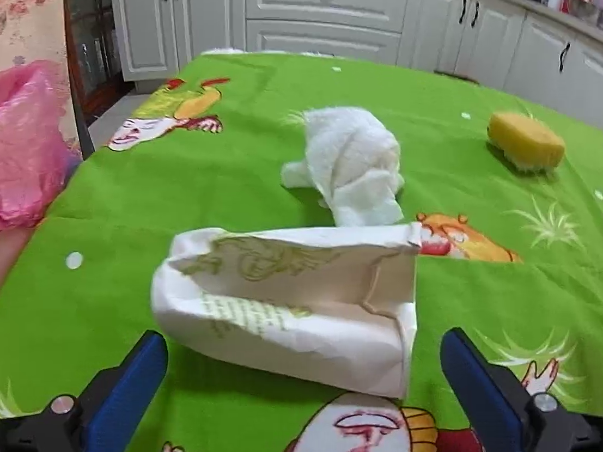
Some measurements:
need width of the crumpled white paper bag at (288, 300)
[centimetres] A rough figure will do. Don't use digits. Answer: five centimetres
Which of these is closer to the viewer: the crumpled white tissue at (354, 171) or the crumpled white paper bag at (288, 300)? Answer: the crumpled white paper bag
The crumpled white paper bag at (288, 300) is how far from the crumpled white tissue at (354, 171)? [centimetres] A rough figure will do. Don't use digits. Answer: eight centimetres
